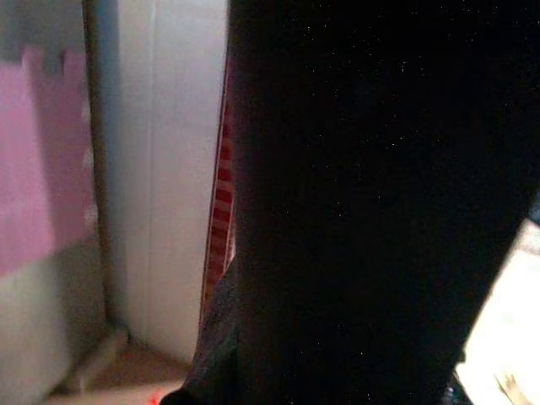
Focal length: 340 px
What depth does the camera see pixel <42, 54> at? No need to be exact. 61 cm
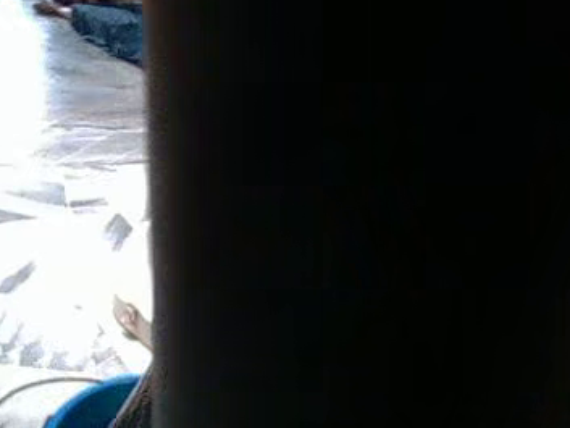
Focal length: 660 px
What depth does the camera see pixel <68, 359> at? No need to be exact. 124 cm
